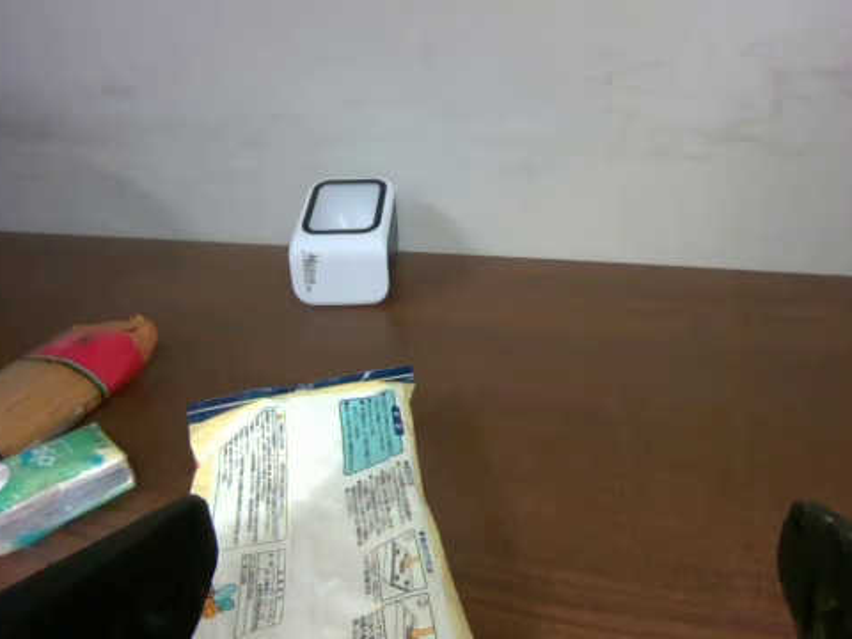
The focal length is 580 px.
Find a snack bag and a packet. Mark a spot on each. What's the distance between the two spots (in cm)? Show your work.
Snack bag: pixel (331, 570), depth: about 25.4 cm
Packet: pixel (11, 499), depth: about 29.0 cm
Offset in the image plane: about 17.4 cm
Depth offset = 29.0 - 25.4 = 3.6 cm
Distance = sqrt(offset in the image plane^2 + depth offset^2) = sqrt(17.4^2 + 3.6^2) = 17.8 cm
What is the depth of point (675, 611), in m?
0.266
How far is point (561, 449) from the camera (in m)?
0.365
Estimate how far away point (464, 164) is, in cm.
60.0
